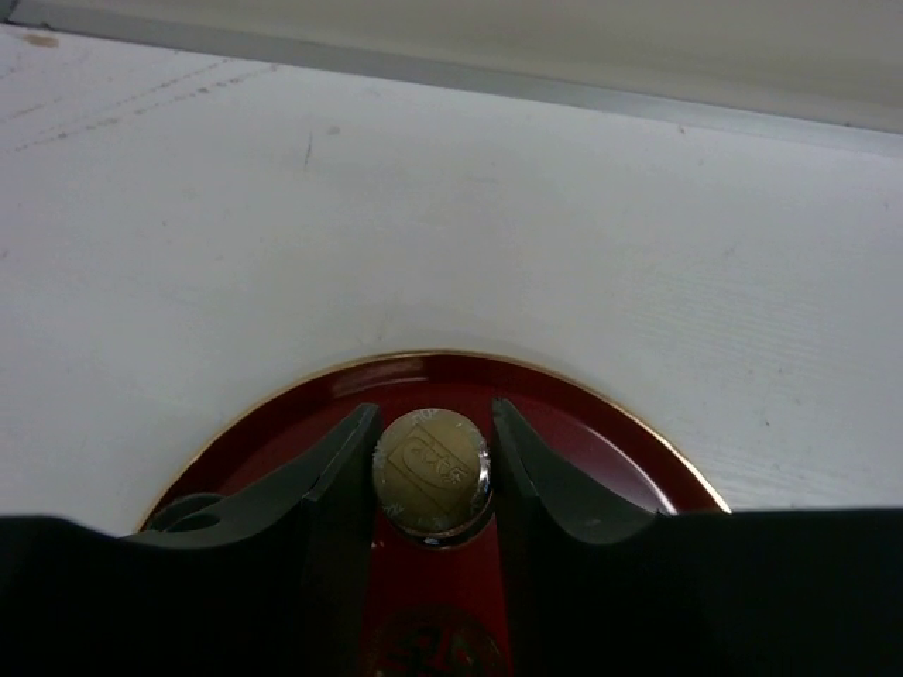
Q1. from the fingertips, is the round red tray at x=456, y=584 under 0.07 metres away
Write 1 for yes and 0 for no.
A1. 0

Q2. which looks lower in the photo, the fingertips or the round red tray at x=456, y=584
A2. the round red tray at x=456, y=584

